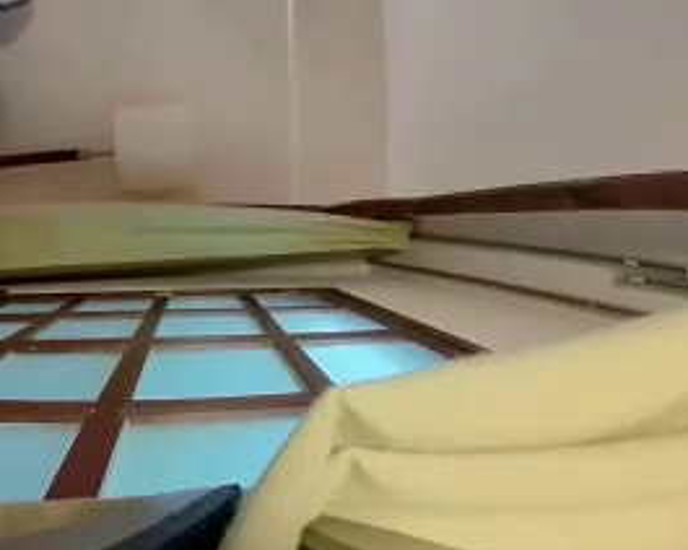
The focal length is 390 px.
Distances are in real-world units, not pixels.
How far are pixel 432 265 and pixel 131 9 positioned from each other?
2.08m

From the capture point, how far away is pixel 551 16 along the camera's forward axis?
3.642 feet

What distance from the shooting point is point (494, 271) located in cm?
116.0

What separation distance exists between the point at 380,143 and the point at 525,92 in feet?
3.87

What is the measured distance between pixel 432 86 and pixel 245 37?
1.07 metres

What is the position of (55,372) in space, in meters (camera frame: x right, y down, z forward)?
(-0.426, 0.148, 0.473)

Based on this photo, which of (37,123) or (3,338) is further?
(37,123)

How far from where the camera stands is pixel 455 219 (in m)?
1.33

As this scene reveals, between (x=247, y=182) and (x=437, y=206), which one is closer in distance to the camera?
(x=437, y=206)

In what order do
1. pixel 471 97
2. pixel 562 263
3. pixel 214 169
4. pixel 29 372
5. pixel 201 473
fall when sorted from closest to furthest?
pixel 201 473 < pixel 29 372 < pixel 562 263 < pixel 471 97 < pixel 214 169

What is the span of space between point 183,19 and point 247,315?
191.3 centimetres

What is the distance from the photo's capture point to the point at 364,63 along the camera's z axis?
2.27 metres

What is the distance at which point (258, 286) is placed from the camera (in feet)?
4.51

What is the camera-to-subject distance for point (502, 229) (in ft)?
3.75

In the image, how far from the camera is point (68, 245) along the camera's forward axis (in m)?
1.10

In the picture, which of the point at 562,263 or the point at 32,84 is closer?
the point at 562,263

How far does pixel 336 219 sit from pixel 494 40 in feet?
3.03

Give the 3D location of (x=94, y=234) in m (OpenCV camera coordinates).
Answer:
(-0.822, -0.144, 1.128)

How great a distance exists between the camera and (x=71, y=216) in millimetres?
1086

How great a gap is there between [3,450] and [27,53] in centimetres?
237.7

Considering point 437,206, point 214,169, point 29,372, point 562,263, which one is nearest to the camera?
point 29,372

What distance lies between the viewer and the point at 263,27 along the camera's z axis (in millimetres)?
2021

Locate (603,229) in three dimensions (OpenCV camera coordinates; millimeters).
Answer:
(582, -102, 836)
